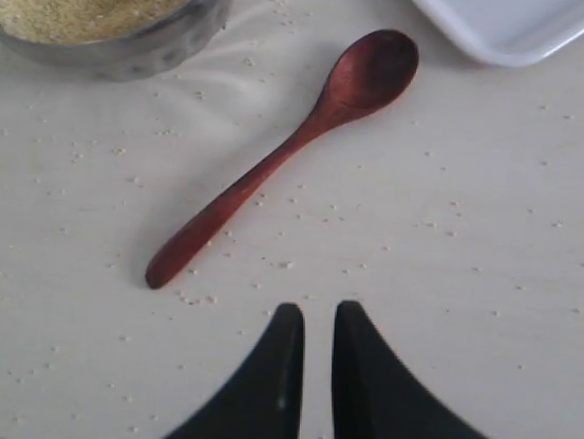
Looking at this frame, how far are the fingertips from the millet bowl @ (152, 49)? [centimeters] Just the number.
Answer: 17.5
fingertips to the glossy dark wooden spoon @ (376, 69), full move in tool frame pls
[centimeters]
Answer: right 3.2, up 4.1, forward 18.3
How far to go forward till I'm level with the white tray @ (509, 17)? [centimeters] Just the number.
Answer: 21.2
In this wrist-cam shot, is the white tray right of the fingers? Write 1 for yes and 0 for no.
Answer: 1
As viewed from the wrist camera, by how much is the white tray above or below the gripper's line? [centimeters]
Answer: up 6.5
